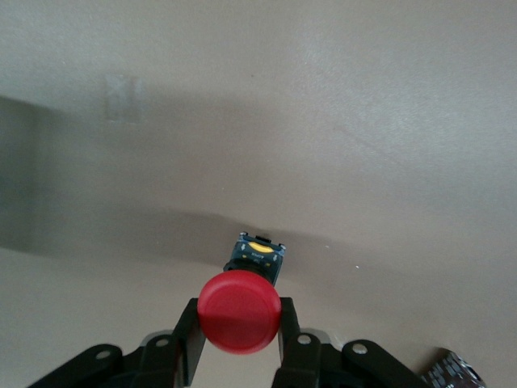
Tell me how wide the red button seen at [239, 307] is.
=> ~36 mm
